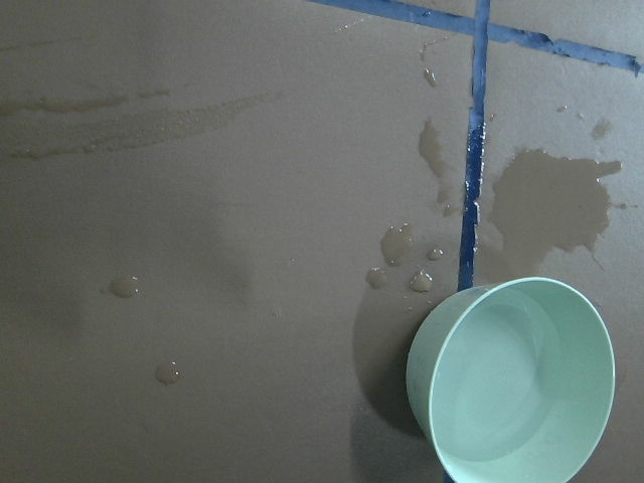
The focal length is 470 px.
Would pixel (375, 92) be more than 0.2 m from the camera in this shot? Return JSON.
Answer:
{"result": true}
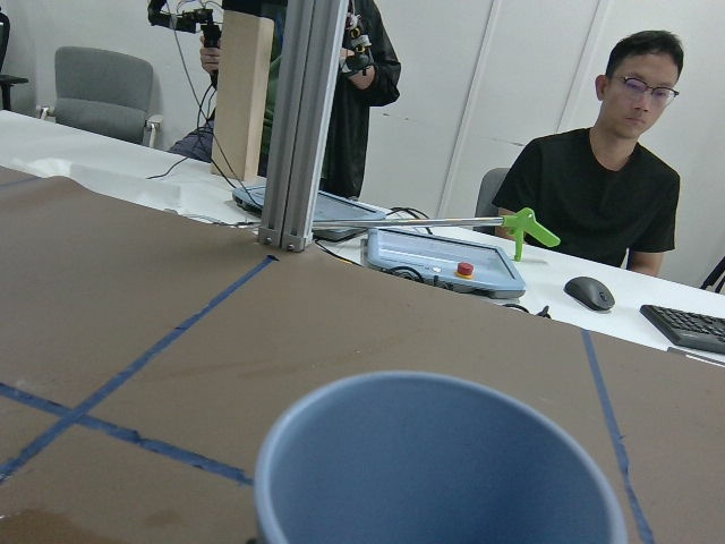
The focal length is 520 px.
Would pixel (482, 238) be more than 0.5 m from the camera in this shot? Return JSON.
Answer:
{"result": true}
